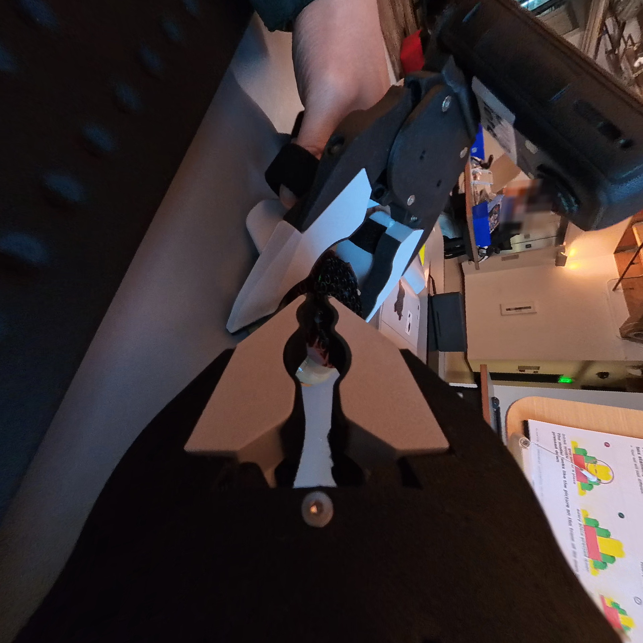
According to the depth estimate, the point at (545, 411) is 16.6 inches from the camera.
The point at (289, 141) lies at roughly 8.0 inches from the camera.
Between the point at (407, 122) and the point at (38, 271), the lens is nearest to the point at (38, 271).
